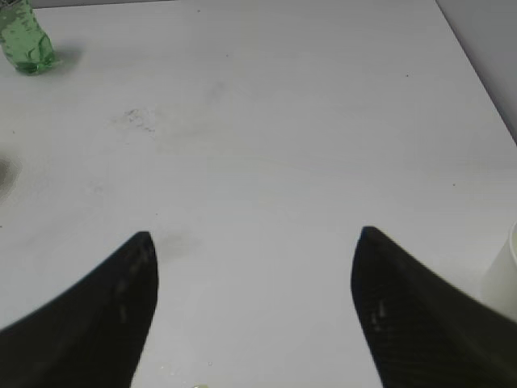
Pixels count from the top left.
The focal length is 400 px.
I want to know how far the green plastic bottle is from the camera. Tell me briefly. From the viewpoint of this photo, the green plastic bottle is 512 mm away.
